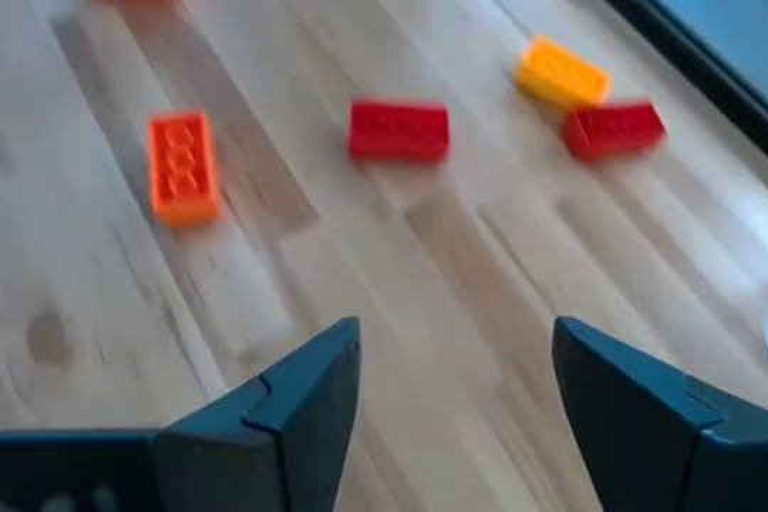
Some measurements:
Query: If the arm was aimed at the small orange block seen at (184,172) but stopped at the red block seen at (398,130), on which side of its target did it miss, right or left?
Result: right
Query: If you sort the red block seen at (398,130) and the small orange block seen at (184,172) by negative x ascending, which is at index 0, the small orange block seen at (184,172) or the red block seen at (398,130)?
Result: the red block
